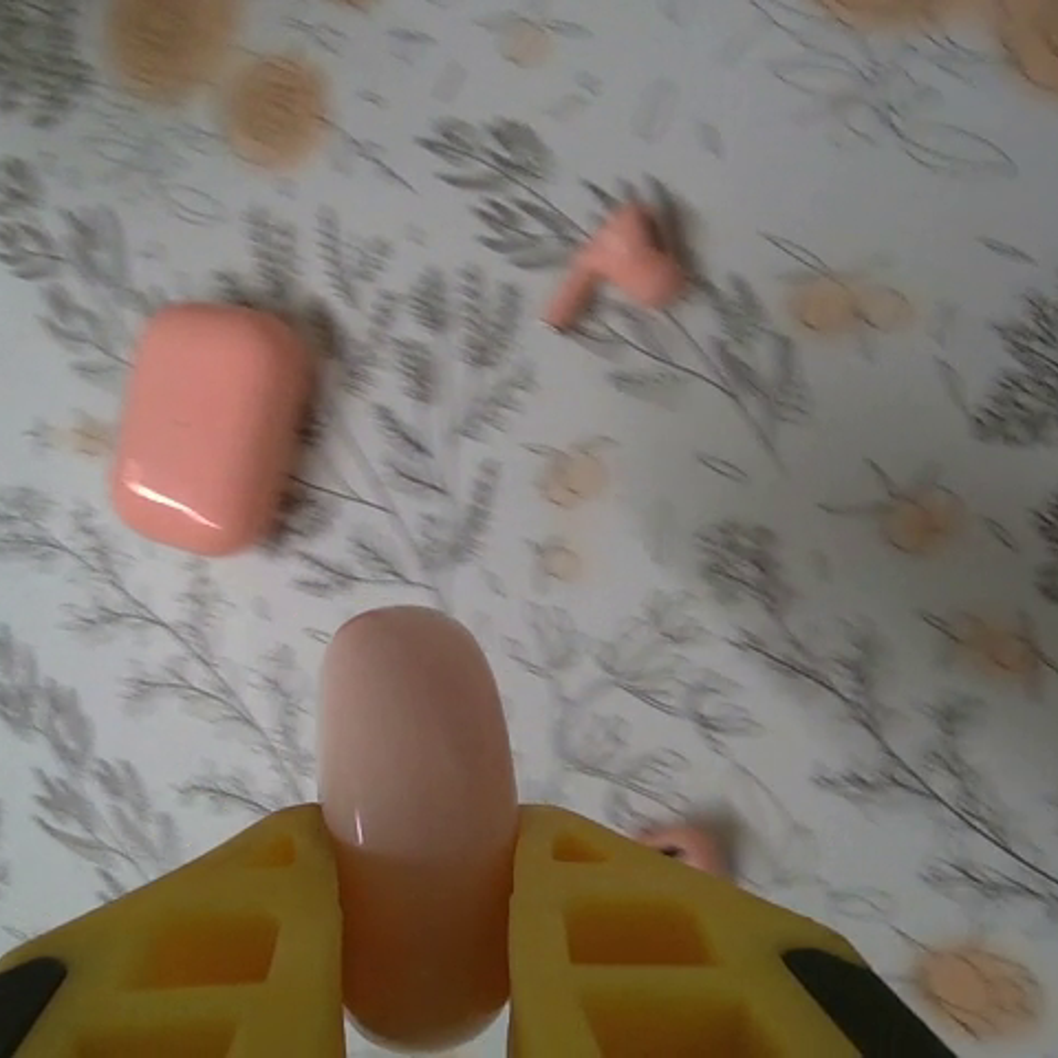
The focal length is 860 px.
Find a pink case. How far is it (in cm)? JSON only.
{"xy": [219, 386], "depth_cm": 19.8}
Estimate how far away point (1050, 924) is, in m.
0.164
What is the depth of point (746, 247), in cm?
18.0
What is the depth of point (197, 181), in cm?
22.3
